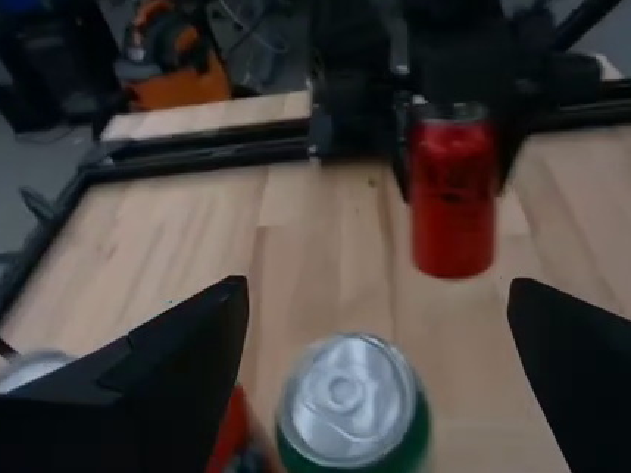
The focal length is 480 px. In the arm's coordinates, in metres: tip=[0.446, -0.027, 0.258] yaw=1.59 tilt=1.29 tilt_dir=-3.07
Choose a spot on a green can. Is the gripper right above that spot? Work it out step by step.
Green can: pixel (350, 404)
Where the gripper would land: below the picture
Offset right in the picture: about -0.019 m
Offset up in the picture: about 0.024 m
Picture right, in the arm's axes = (cos(yaw), sin(yaw)) = (cos(1.59), sin(1.59)) = (-0.019, 1.000)
Picture up, in the arm's axes = (-sin(yaw), cos(yaw)) = (-1.000, -0.019)
Move = offset right * picture right + offset up * picture up = -0.019 * (-0.019, 1.000) + 0.024 * (-1.000, -0.019) = (-0.024, -0.019) m
Goal = tip + move = (0.446, -0.027) + (-0.024, -0.019) = (0.422, -0.046) m
Length of the move = sqrt((-0.024)^2 + (-0.019)^2) = 0.031 m
Lined up (within 0.02 m)? 0.031 >= 0.02, so no
